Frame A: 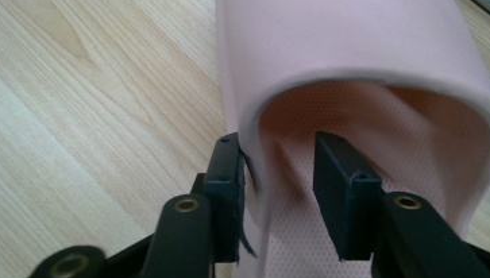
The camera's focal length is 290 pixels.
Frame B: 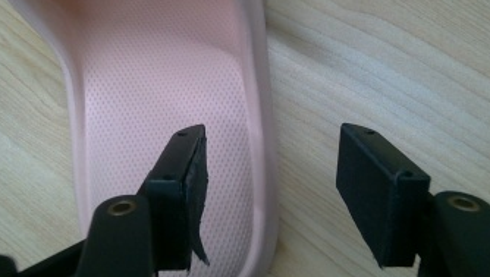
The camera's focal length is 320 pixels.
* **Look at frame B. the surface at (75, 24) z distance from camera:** 14 cm.
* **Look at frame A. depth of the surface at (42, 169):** 15 cm.
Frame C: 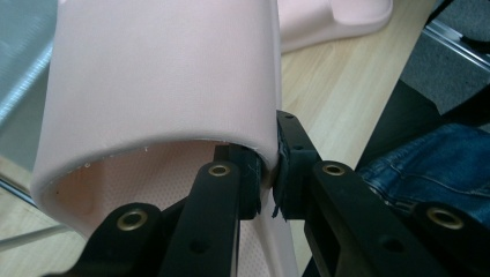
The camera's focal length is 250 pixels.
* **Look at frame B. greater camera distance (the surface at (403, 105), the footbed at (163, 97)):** The surface at (403, 105).
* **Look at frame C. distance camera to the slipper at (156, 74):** 9 cm.
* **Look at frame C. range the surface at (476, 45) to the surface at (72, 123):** 162 cm.
